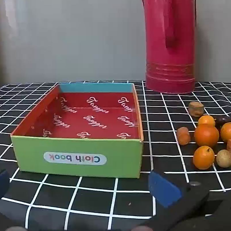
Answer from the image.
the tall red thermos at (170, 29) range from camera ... 0.47 metres
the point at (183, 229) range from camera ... 0.06 metres
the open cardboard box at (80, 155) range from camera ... 0.25 metres
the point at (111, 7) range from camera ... 0.61 metres
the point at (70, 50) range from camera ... 0.67 metres
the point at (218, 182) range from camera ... 0.25 metres
